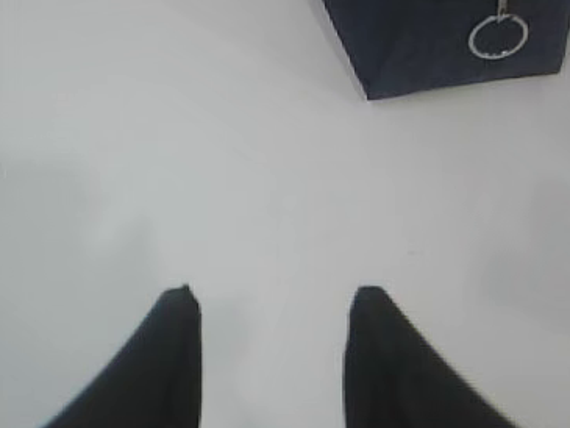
Operator: Can you tell how far the spot at pixel (523, 100) is from the camera?
Options: 45.1 cm | 26.8 cm | 75.9 cm | 127.7 cm
Robot: 45.1 cm
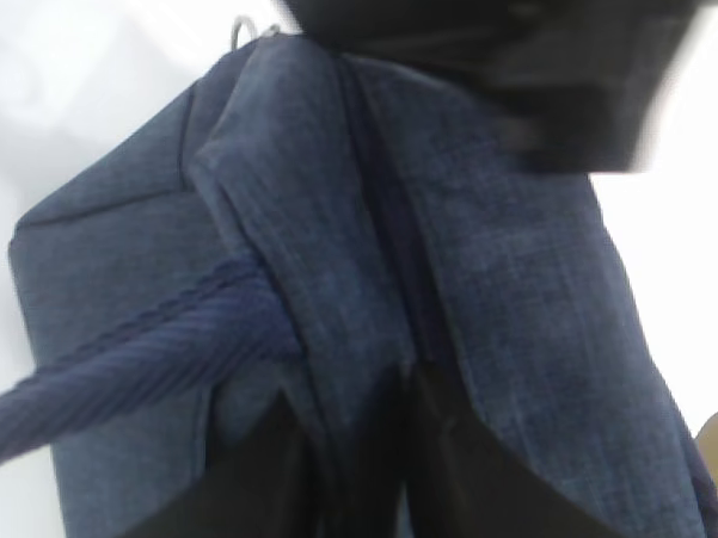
Operator: Can you tell how far the spot at pixel (239, 17) is from the camera?
Options: 43.6 cm | 27.3 cm
Robot: 27.3 cm
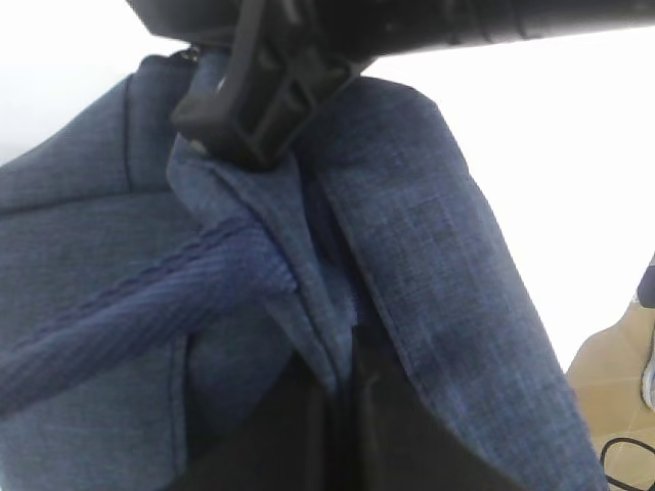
Operator: Can you tell how far the spot at pixel (393, 291) is from the camera?
Options: 21.6 cm | 11.1 cm | 41.9 cm | 81.5 cm
Robot: 11.1 cm
